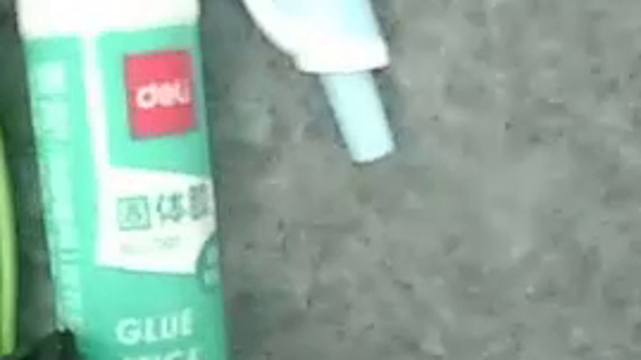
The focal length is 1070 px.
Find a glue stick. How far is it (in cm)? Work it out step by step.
Position in the image: (120, 180)
Endpoints: (40, 195), (213, 179)
Size in pixels = sqrt((213 - 40)**2 + (195 - 179)**2) = 174 px
Real size ~ 2.1 cm
Distance from the camera = focal length * real size / size in pixels = 1070 * 2.1 / 174 = 12.9 cm
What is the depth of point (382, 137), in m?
0.132
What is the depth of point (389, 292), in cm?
13.7
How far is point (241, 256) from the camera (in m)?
0.136
